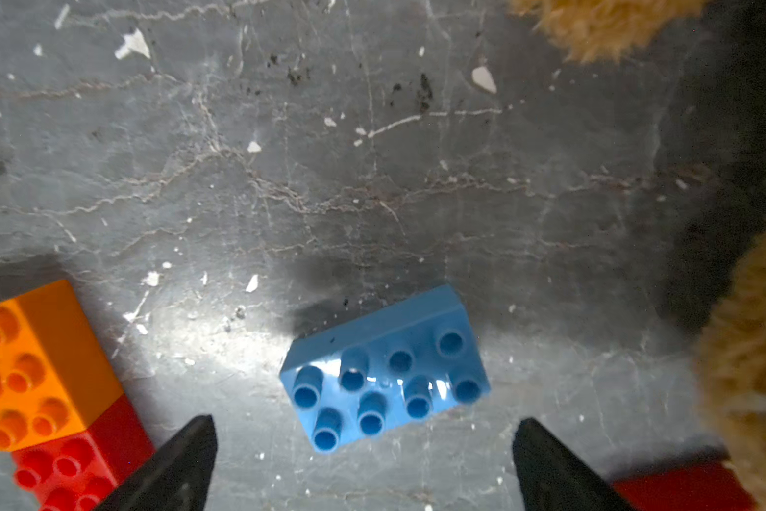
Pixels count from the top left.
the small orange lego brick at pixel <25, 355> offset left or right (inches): left: 4.5
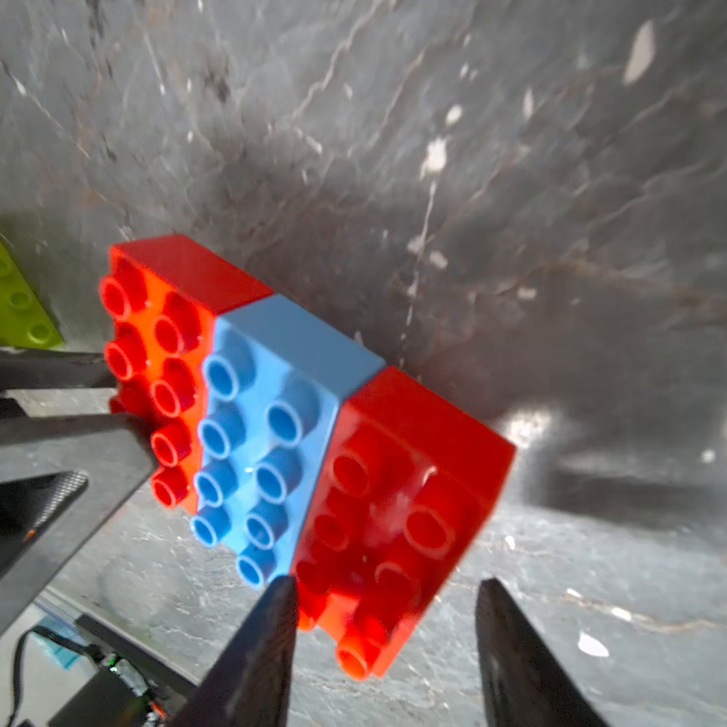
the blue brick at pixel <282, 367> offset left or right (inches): left: 0.9
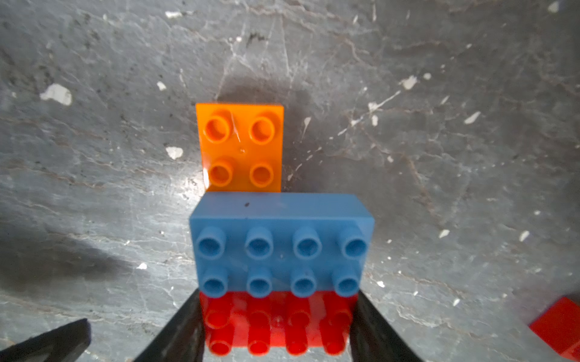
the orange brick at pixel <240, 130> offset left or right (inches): left: 0.6
